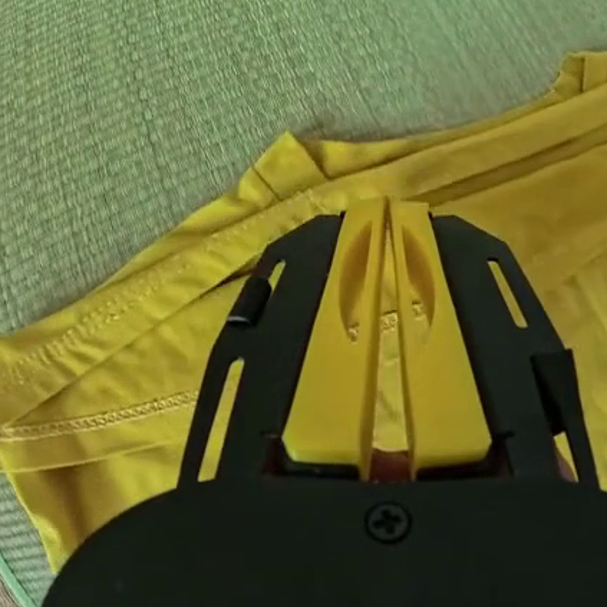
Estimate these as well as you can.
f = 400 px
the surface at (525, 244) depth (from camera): 251 mm
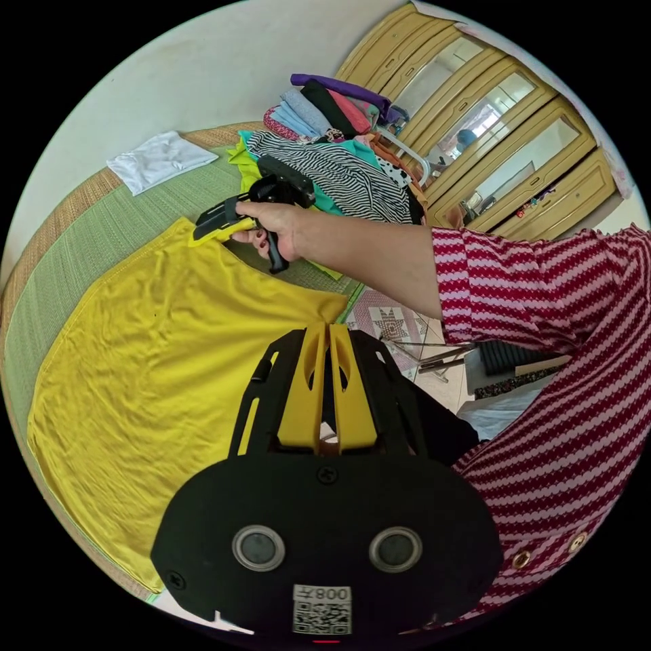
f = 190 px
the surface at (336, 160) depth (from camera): 535 mm
